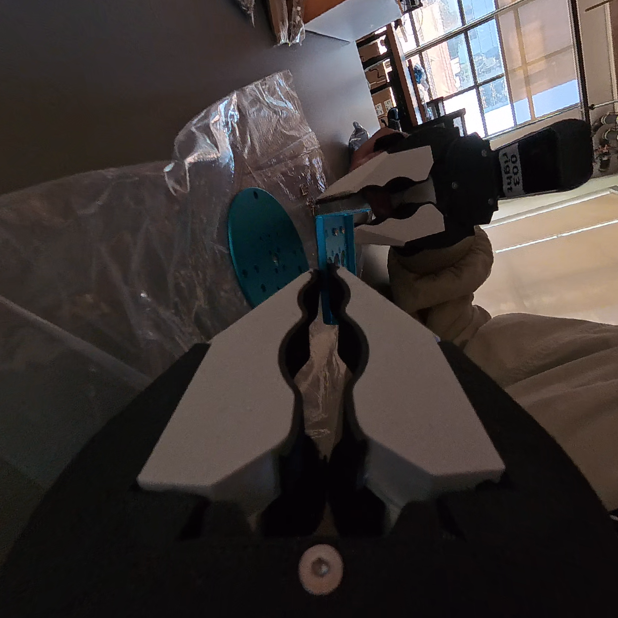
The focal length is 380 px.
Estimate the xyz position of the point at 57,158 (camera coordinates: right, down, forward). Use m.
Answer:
(-0.069, -0.042, 0.109)

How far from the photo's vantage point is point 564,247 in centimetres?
378.9

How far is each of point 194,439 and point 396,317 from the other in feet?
0.197

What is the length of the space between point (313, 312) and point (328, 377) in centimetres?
11.5

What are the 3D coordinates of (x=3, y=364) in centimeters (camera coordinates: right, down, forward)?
(-6.6, 1.2, 8.6)

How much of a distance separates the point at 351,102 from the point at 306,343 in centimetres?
48.7

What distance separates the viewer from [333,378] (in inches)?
9.57

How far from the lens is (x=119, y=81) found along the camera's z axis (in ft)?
0.444

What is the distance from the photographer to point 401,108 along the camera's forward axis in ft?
7.642

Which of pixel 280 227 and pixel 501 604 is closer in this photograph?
pixel 501 604

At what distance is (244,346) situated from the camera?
0.095 meters

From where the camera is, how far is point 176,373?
0.288 feet

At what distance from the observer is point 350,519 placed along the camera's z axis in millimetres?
199

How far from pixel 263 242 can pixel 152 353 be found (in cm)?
9.5

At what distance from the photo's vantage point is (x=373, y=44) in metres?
3.610
